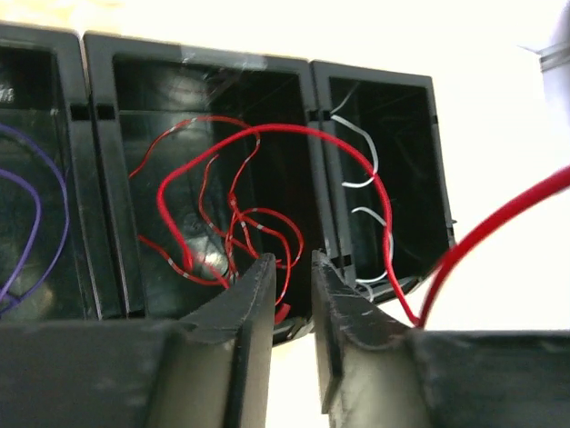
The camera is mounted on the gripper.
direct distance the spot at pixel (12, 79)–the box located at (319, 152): 15.4 cm.
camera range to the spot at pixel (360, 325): 7.4 cm.
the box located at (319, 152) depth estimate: 21.1 cm.
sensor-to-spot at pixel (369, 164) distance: 31.7 cm.
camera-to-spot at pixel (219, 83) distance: 20.1 cm.
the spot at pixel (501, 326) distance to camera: 45.3 cm.
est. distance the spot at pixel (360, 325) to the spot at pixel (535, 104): 63.5 cm.
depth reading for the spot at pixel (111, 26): 23.0 cm.
